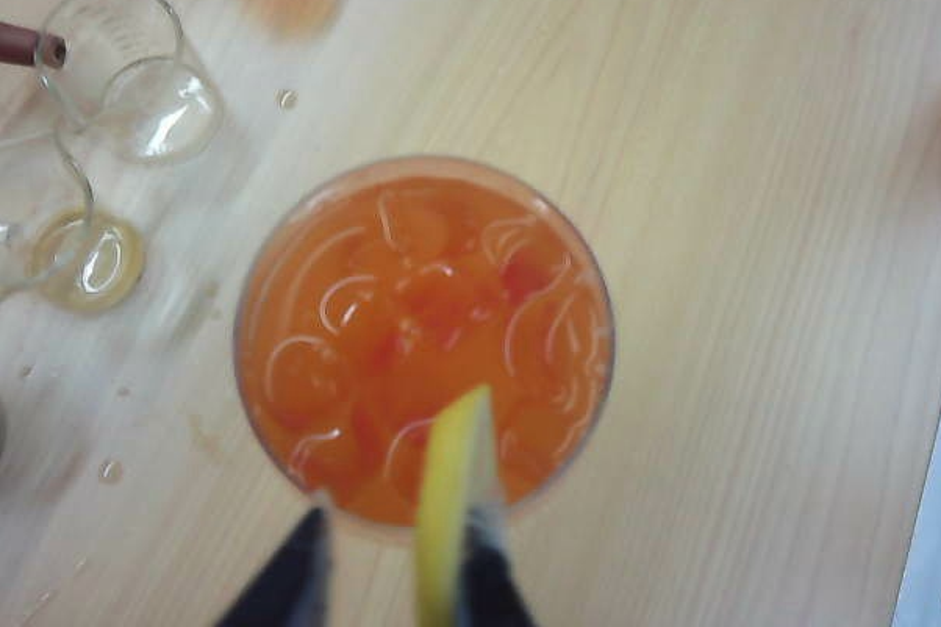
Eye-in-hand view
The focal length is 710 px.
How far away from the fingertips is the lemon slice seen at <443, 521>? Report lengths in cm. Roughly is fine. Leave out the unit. 1
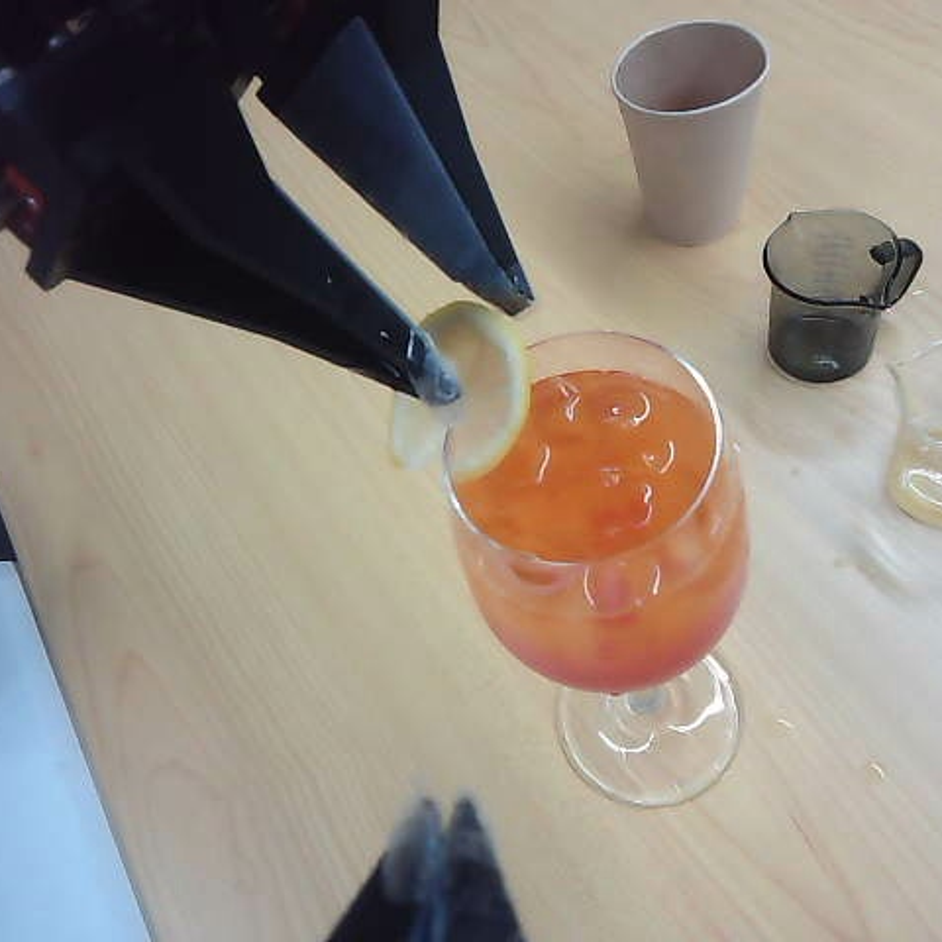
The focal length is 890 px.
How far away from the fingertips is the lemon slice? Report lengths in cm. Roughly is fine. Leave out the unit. 14
